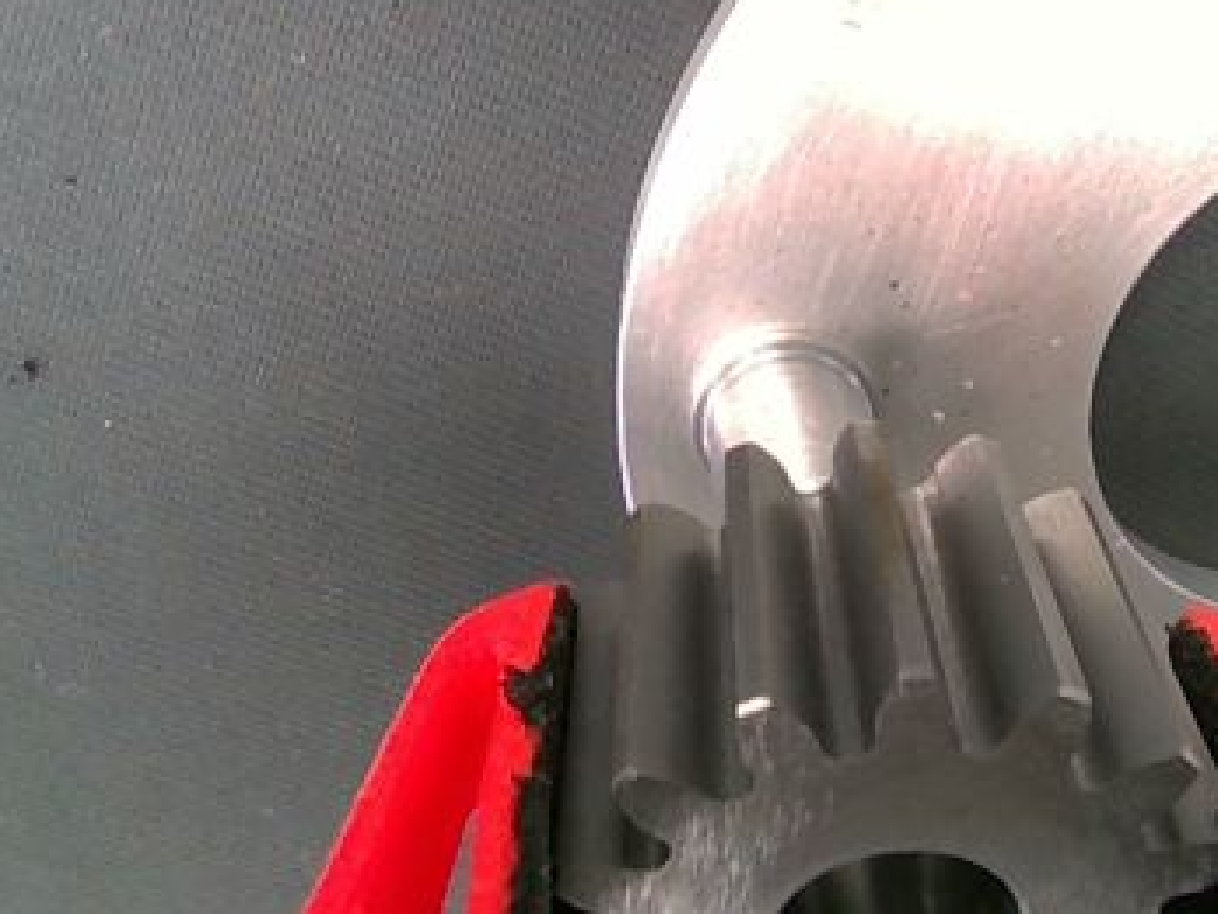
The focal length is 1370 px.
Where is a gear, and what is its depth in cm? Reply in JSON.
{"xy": [887, 810], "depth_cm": 7.7}
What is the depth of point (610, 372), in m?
0.129
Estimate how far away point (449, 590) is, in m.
0.137
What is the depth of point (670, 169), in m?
0.118
